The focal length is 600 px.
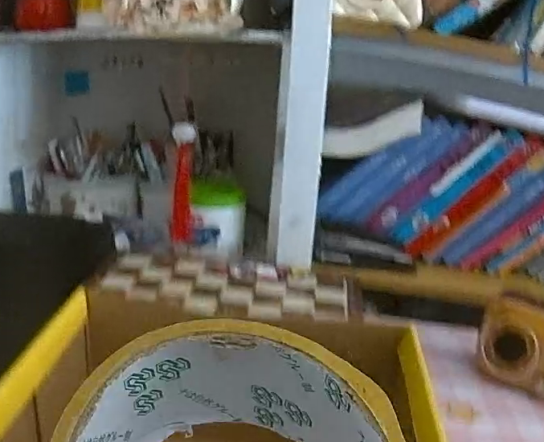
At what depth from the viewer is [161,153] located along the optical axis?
87.5cm

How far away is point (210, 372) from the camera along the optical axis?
5.66 inches

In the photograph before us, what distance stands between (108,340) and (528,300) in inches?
15.65

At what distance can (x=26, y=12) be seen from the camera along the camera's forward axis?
680mm

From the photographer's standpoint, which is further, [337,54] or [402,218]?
[337,54]

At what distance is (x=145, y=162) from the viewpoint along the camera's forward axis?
855 millimetres

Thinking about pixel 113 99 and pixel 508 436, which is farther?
pixel 113 99

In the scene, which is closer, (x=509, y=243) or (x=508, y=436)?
(x=508, y=436)

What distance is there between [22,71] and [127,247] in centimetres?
31.3

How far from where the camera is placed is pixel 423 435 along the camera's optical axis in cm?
31.0

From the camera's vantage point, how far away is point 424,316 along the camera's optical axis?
72.8 cm

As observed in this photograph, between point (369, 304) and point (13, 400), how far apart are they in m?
0.51

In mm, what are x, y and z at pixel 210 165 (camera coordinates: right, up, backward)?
(-88, 82, -865)

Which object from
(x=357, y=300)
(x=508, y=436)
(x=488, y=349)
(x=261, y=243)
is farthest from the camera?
(x=261, y=243)

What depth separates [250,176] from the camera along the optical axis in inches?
35.65

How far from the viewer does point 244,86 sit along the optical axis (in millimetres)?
911

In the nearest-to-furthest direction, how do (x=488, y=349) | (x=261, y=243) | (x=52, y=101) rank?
(x=488, y=349) < (x=261, y=243) < (x=52, y=101)

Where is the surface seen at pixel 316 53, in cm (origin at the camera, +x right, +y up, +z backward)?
(4.7, 17.9, -62.2)

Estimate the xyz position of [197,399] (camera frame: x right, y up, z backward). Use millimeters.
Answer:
(-19, -45, -147)

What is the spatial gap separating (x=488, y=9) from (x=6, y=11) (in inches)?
23.88

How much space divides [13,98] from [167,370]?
76.5 cm

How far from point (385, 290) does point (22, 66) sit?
590mm

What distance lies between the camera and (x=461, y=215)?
0.74 meters
